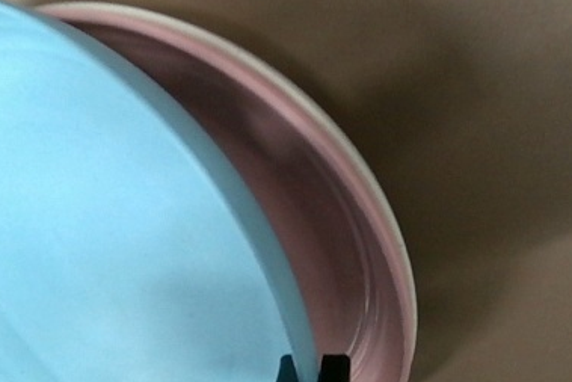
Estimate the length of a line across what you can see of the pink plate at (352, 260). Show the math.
Actual size ≈ 12.8 cm
Edges: (143, 9), (413, 354)
Apparent size = sqrt((413 - 143)^2 + (354 - 9)^2) = 438 px
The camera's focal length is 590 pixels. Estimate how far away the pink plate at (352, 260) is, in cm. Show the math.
Distance from the camera = focal length * actual size / apparent size = 590 * 12.8 / 438 = 17.2 cm
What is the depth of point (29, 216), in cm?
17.6
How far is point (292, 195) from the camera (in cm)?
17.7
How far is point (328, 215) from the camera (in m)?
0.18
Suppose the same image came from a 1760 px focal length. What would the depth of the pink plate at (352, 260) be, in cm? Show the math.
Distance from the camera = focal length * actual size / apparent size = 1760 * 12.8 / 438 = 51.4 cm
